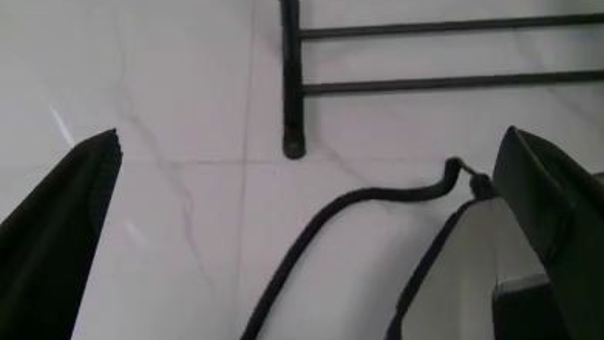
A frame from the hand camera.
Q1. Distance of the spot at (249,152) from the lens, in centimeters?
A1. 89.3 centimeters.

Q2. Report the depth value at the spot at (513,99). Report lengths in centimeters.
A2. 93.6 centimeters.

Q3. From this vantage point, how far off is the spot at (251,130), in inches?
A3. 36.1 inches.

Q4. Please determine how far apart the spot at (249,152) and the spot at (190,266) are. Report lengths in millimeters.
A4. 227 millimeters.

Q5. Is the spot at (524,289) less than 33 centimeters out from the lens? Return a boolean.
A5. False

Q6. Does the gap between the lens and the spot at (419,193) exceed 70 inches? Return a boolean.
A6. False

